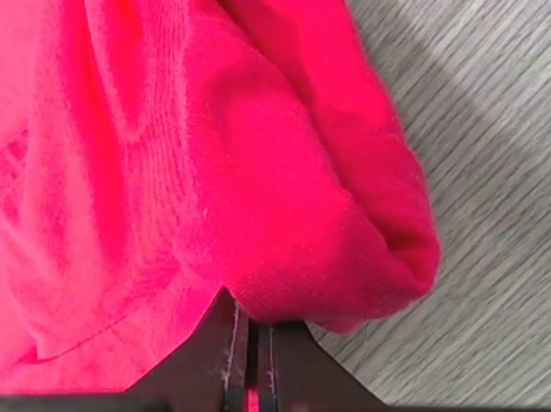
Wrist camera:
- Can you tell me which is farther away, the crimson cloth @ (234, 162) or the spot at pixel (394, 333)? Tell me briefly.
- I think the spot at pixel (394, 333).
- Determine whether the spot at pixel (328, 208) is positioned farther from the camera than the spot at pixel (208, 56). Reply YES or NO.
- NO
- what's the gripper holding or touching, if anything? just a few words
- a fold of bright pinkish-red fabric
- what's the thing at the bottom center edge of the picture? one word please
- gripper
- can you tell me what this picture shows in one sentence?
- a close-up of a dark gripper at a bunched-up, bright pinkish-red piece of fabric lying on a grey, streaky surface.
